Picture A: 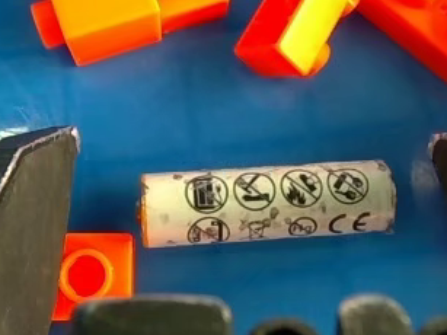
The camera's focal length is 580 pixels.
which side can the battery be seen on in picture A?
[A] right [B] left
[A]
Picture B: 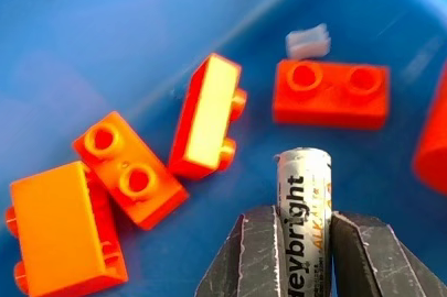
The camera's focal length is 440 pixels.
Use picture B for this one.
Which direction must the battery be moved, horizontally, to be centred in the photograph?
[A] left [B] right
[A]
